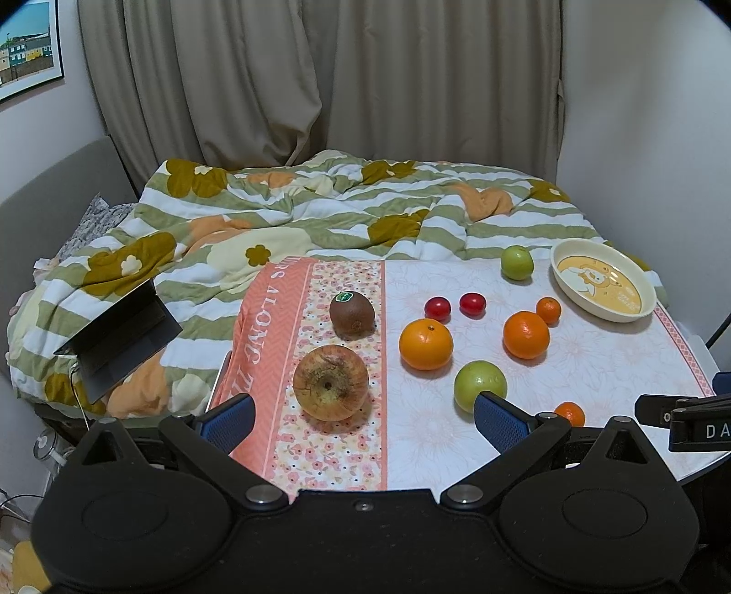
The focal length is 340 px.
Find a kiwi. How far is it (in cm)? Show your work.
Location: (351, 310)
Endpoints: (330, 318), (373, 310)
Apparent size = sqrt((373 - 330)^2 + (318 - 310)^2) = 44 px
Physical size ≈ 5.3 cm
Depth = focal length * physical size / apparent size = 340 * 5.3 / 44 = 41.0 cm
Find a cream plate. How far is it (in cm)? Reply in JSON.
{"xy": [597, 277], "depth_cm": 47.3}
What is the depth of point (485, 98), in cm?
123.2
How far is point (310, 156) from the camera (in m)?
1.446
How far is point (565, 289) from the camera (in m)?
0.434
